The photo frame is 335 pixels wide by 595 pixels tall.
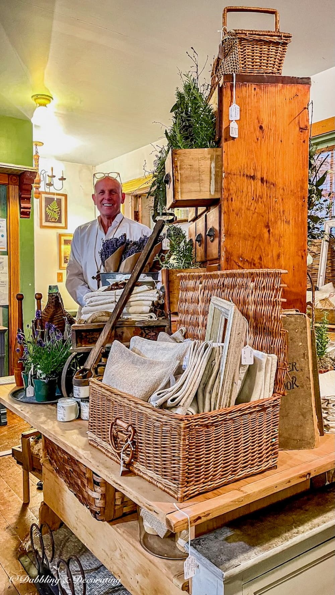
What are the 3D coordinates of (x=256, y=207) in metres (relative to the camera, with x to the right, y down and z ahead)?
(0.28, -0.29, 1.45)

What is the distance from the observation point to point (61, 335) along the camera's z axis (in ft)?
6.26

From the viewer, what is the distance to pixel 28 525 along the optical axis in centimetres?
214

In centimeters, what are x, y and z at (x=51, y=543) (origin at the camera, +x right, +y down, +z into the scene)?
(-47, 100, 185)

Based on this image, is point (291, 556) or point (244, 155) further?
point (244, 155)

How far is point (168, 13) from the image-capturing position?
246cm

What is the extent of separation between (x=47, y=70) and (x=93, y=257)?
1.34 metres

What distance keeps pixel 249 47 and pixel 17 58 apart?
2213mm

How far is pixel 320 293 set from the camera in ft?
8.35

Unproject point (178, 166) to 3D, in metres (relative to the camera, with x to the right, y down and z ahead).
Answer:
(0.04, -0.41, 1.43)

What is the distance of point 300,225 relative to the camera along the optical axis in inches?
58.2

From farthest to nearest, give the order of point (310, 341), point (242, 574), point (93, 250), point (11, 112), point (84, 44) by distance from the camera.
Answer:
point (11, 112)
point (93, 250)
point (84, 44)
point (310, 341)
point (242, 574)

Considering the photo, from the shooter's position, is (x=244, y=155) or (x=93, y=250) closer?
(x=244, y=155)

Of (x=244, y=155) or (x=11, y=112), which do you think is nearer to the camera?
(x=244, y=155)

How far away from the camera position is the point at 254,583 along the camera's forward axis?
1.09 m

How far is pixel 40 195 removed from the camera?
16.6 ft

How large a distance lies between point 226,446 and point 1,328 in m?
3.19

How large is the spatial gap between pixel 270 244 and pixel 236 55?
1.93 ft

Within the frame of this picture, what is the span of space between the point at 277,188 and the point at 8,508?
203 centimetres

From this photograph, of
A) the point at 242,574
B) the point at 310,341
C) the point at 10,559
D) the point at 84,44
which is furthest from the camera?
the point at 84,44

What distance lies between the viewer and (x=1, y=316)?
432 centimetres

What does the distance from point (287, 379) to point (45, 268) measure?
457 cm

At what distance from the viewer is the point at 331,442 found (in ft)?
4.28
